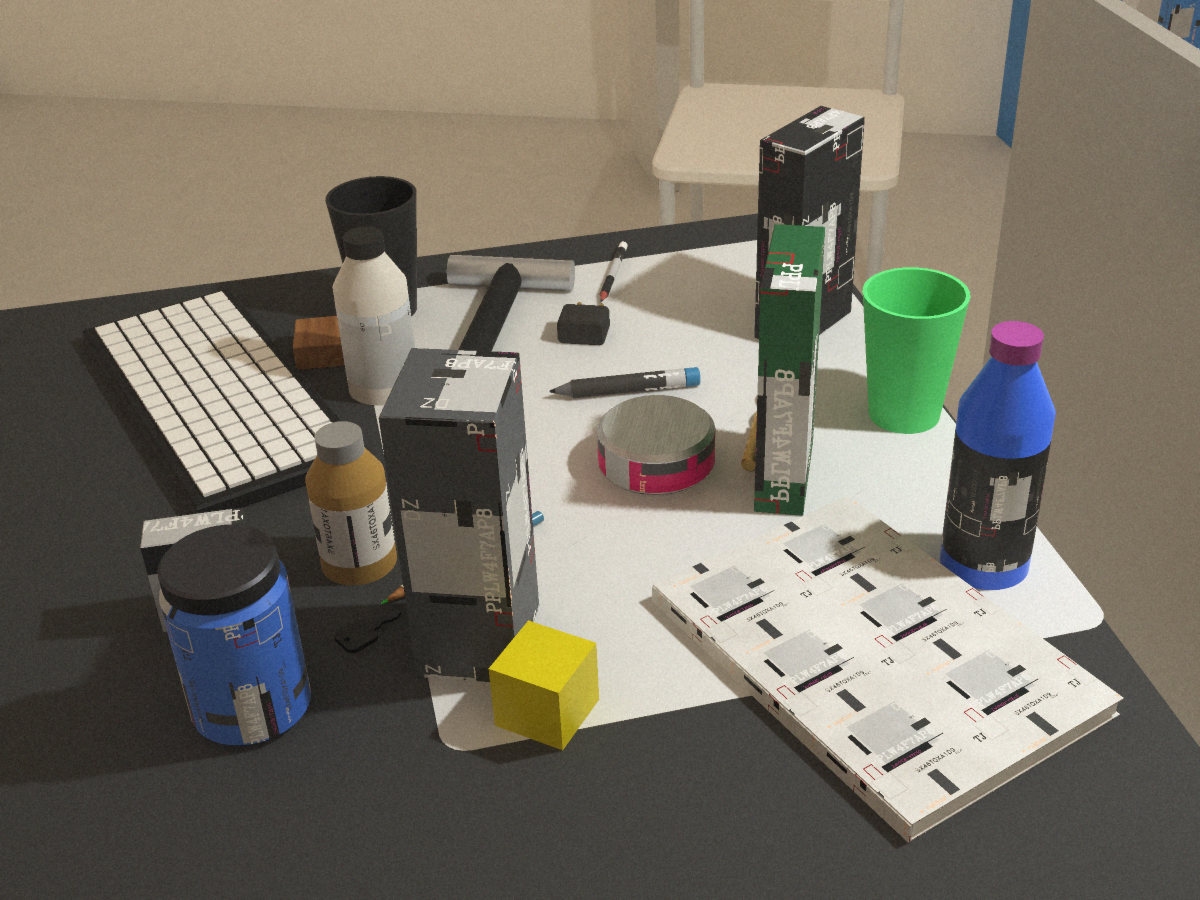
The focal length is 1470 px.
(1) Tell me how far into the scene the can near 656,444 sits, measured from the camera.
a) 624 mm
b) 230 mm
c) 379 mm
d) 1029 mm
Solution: d)
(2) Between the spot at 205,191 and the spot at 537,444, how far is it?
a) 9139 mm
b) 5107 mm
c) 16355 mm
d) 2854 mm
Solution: d)
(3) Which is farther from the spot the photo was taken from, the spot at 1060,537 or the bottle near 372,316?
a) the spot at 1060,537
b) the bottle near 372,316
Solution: a)
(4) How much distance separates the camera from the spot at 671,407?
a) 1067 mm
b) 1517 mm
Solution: a)
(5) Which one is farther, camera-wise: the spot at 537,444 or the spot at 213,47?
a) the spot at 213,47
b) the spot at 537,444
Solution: a)
